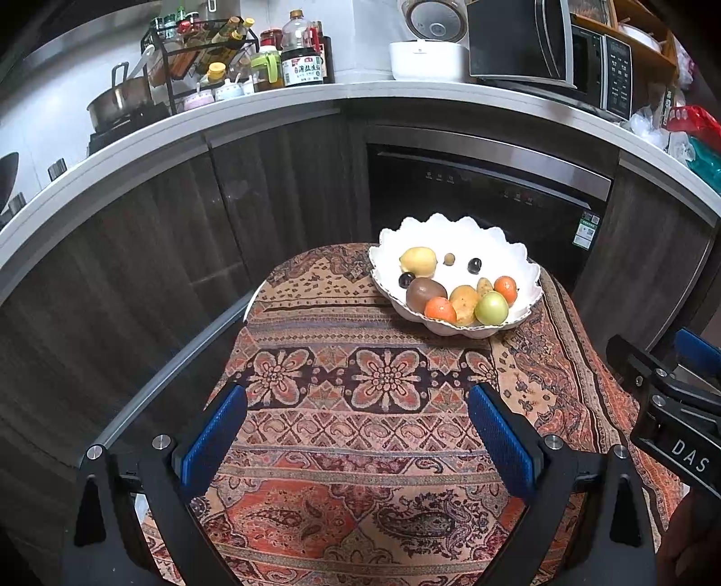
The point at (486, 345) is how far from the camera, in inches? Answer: About 14.5 inches
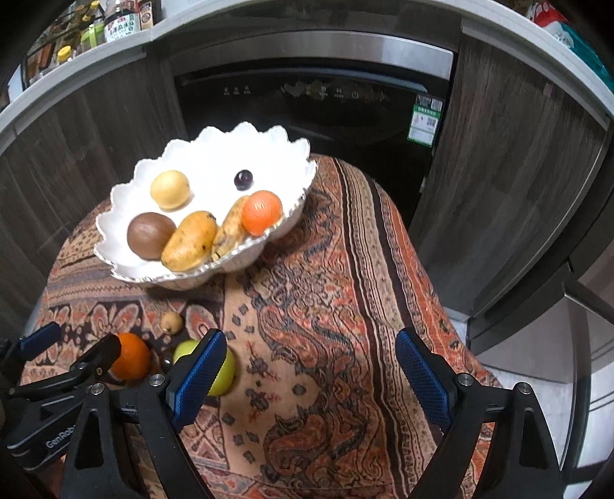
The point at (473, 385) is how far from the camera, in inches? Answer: About 2.4 inches
